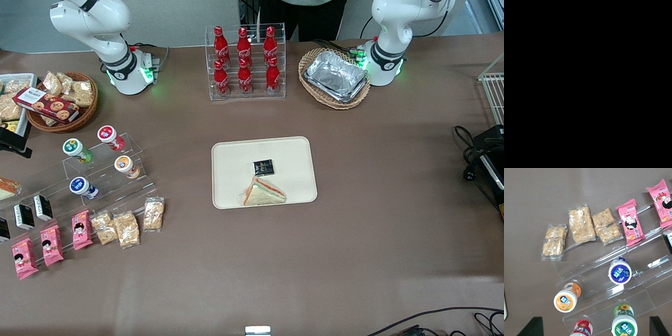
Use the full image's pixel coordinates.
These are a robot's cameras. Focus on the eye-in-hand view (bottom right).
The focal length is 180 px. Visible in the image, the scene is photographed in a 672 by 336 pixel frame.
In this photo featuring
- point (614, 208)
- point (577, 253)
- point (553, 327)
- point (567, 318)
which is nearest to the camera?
point (567, 318)

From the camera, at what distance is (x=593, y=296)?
0.620 metres

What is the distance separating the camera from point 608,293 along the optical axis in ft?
1.998

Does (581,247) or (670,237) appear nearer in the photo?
(670,237)

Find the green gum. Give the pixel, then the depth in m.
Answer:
[624,326], 0.375 m

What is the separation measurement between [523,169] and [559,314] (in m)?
0.495

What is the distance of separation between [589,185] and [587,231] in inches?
5.86

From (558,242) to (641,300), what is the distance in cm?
33.1

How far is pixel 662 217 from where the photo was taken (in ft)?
1.612

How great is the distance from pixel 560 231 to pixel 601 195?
0.174 metres

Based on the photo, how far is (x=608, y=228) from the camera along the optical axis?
543 mm

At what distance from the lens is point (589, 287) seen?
618mm

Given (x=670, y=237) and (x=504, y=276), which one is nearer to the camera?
(x=670, y=237)

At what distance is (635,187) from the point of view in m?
0.555

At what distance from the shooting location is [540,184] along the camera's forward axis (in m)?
0.604

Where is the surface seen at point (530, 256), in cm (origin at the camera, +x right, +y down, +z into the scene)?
(-19.2, 1.5, 63.9)

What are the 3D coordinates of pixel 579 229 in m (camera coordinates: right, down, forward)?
(-0.024, -0.068, 0.565)

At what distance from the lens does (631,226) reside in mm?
507
